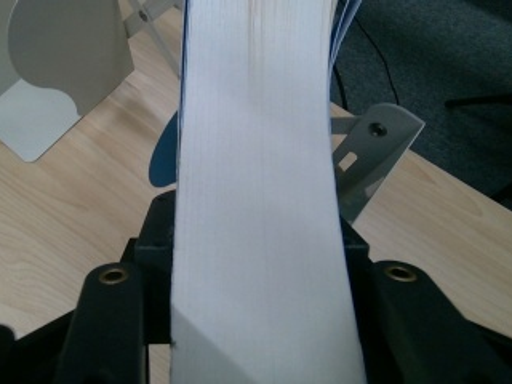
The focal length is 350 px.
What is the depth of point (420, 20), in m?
1.240
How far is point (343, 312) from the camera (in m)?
0.067
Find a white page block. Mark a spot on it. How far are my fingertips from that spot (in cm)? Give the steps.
Where the fingertips would meet: at (235, 212), depth ≈ 11.2 cm
White page block: at (256, 184), depth ≈ 7.6 cm
Ahead = object depth - fingertip depth = 7.6 - 11.2 = -3.6 cm
Right of the fingertips ≈ 0.2 cm
Down from the fingertips ≈ -0.8 cm
Total distance = √(ahead² + right² + down²) = √((-3.6)² + 0.2² + (-0.8)²) = 3.7 cm
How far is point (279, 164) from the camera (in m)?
0.078
